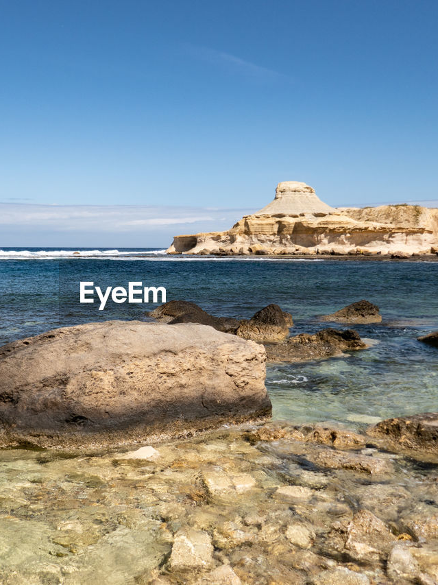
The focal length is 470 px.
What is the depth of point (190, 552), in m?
2.645
